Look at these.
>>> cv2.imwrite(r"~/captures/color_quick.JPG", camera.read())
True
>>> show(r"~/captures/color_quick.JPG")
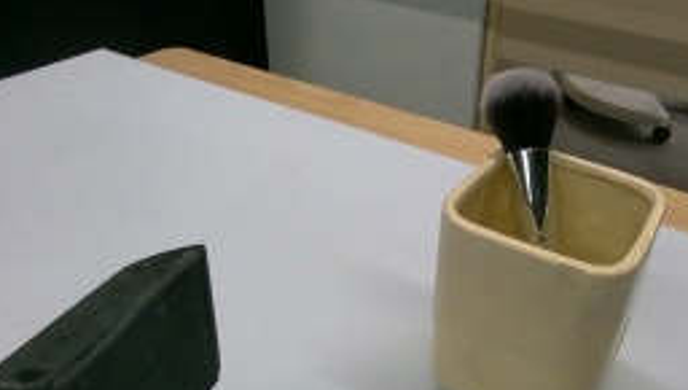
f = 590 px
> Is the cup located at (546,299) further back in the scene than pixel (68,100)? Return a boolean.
False
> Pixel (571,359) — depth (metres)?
0.218 meters
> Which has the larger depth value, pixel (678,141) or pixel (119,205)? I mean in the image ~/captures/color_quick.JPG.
Pixel (678,141)
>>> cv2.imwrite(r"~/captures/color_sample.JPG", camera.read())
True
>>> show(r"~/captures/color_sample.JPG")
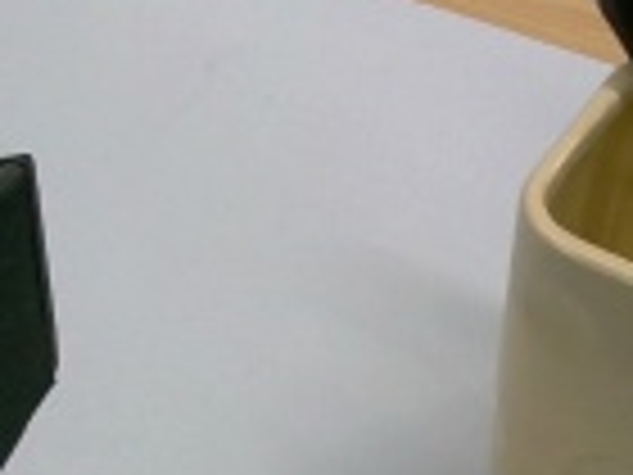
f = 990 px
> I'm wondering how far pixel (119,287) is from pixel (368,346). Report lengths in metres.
0.087 meters
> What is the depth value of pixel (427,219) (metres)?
0.353 meters
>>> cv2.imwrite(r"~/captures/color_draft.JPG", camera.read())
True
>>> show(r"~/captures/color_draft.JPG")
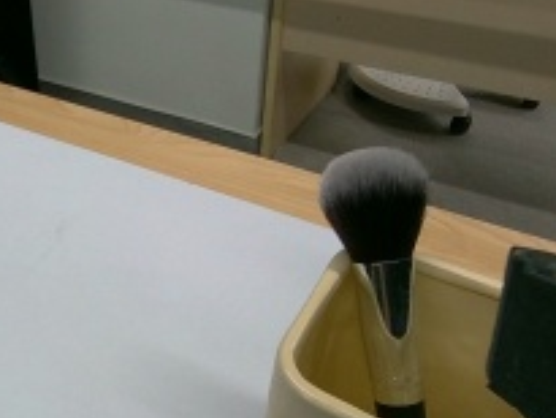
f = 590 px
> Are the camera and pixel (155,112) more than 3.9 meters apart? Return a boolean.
False
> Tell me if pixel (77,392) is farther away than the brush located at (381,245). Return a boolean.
True
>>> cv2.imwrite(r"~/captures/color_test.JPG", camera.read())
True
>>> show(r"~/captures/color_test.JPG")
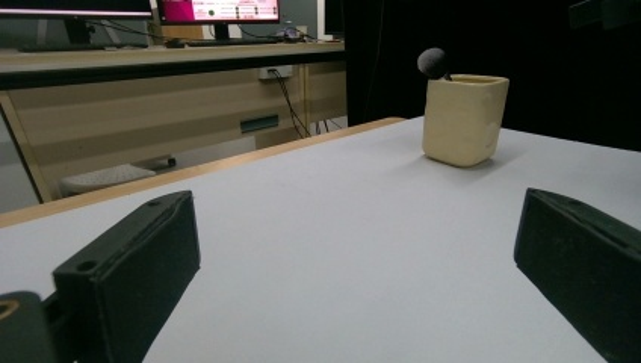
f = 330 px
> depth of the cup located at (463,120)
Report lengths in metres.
0.404 meters
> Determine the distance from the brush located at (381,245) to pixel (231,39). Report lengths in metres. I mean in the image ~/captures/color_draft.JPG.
1.390 meters
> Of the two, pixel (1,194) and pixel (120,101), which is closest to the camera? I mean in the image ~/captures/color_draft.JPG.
Pixel (1,194)
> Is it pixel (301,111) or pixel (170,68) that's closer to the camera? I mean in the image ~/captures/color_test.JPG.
Pixel (170,68)
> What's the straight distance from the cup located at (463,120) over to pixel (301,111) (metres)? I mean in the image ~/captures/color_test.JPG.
1.359 meters
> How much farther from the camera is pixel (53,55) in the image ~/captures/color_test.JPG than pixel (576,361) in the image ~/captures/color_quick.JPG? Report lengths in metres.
0.776 meters
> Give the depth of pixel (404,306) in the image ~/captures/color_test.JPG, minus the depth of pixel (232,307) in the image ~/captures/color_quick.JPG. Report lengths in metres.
-0.130 meters
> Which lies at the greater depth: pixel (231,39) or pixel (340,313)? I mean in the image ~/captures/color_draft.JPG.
Pixel (231,39)
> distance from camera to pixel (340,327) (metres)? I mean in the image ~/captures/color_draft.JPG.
0.220 meters
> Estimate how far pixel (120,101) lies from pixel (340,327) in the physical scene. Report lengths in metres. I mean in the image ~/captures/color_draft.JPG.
1.637 meters
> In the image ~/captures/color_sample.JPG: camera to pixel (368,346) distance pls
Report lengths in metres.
0.313 meters
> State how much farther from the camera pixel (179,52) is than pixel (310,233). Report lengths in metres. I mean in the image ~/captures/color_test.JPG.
0.895 meters
